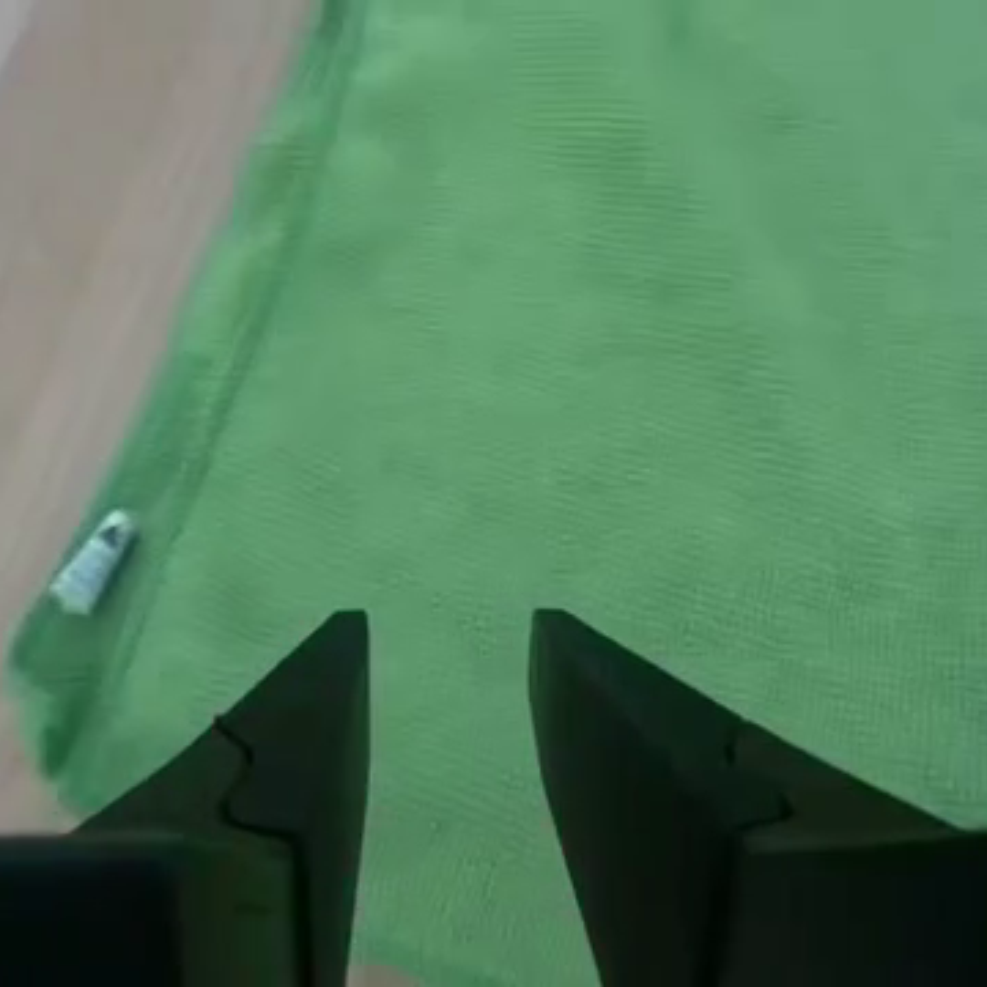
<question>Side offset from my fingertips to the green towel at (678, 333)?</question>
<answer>Right: 2.2 inches</answer>
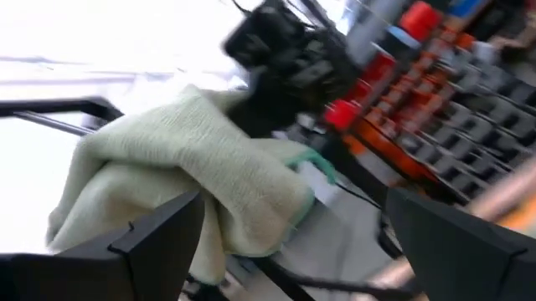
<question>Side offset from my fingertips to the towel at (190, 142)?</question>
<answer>Left: 2.4 inches</answer>
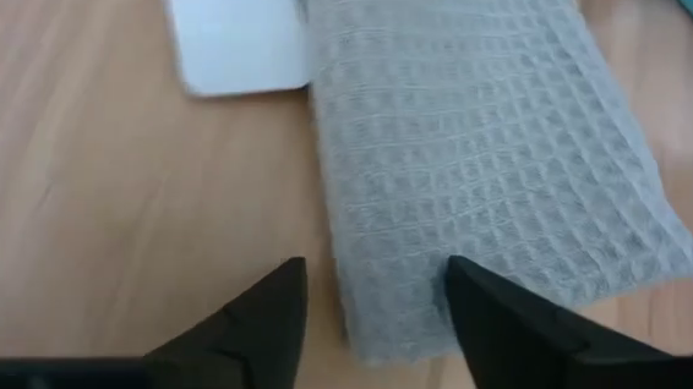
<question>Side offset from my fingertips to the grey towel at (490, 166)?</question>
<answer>Right: 1.4 inches</answer>
